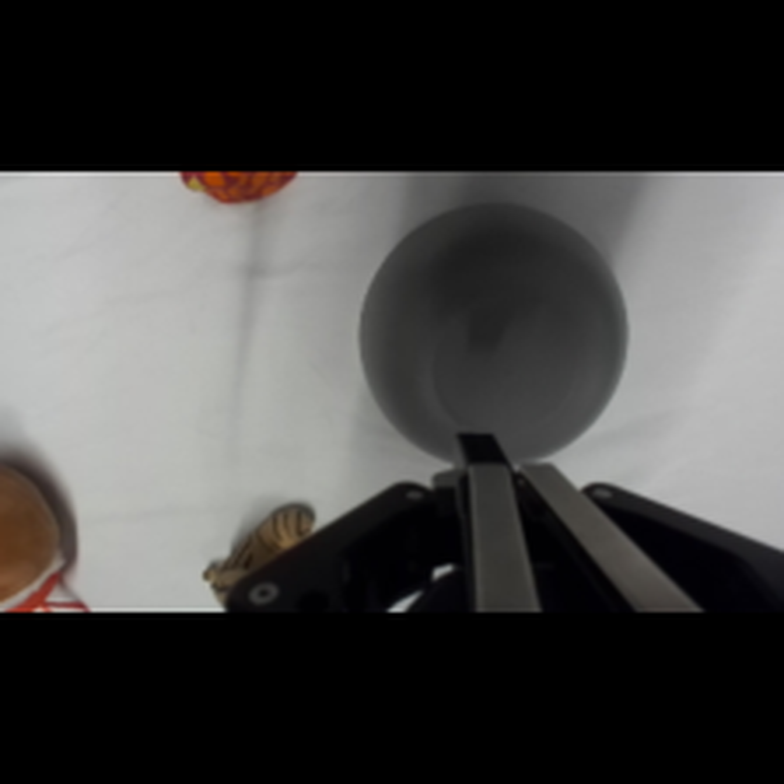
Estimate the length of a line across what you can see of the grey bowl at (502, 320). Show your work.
Physical span ≈ 15.0 cm
Opposite edges: (362, 332), (624, 332)
Span in the image = 624 - 362 = 262 px
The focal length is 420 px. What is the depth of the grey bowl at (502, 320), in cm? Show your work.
Distance from the camera = focal length · physical span / span in the image = 420 · 15.0 / 262 = 24.0 cm
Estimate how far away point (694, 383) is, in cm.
29.5
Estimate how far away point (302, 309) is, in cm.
28.0
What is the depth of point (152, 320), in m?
0.283
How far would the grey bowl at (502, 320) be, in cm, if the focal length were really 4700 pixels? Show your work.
Distance from the camera = focal length · physical span / span in the image = 4700 · 15.0 / 262 = 269.1 cm
